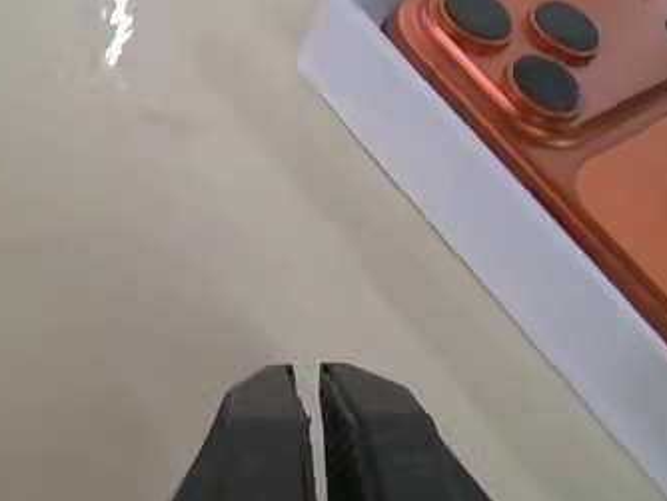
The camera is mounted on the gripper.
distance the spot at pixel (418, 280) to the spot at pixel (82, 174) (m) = 0.066
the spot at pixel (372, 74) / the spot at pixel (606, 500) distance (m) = 0.091
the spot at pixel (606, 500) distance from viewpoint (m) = 0.142
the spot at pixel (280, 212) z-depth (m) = 0.153
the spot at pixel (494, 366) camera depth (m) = 0.150
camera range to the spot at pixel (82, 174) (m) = 0.141
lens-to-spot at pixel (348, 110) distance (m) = 0.171
